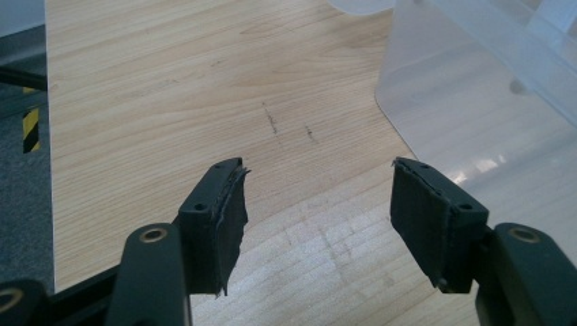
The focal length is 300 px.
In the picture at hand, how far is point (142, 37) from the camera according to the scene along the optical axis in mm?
259

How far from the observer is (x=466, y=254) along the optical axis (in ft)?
0.237

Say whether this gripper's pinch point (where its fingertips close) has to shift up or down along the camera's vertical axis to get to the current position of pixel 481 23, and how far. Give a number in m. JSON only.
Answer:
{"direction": "up", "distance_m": 0.057}

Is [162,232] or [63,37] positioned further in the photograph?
[63,37]

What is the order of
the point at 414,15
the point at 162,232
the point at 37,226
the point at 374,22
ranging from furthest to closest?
the point at 37,226 → the point at 374,22 → the point at 414,15 → the point at 162,232

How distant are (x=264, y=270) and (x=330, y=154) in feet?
0.269

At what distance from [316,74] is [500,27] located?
0.450 ft

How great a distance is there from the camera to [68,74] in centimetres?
24.1

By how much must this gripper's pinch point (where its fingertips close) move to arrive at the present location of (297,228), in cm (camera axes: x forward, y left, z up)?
(5.6, 0.5, -3.1)

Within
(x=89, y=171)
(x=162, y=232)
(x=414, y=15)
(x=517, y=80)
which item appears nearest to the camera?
(x=162, y=232)

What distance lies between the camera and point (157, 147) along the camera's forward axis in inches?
7.95

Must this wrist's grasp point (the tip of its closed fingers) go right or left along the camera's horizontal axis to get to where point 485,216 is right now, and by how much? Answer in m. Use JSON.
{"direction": "right", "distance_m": 0.037}

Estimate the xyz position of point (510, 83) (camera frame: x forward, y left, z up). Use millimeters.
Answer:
(110, -83, 30)

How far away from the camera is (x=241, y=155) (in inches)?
7.68

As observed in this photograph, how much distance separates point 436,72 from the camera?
0.146 metres

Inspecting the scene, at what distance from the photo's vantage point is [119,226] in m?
0.176

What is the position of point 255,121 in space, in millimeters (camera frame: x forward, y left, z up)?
(208, 24, 29)

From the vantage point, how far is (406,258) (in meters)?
0.157

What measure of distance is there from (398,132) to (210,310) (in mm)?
155

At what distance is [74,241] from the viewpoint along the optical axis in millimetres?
173

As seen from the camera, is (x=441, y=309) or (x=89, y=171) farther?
(x=89, y=171)

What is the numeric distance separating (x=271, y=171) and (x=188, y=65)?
12.0cm

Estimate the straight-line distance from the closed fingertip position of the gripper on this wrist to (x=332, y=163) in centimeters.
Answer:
7.7

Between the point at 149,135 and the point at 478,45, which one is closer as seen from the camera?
the point at 478,45

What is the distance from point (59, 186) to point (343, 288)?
189 mm

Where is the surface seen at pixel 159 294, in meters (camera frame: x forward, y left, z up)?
(0.051, 0.022, -0.023)

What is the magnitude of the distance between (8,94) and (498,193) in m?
1.467
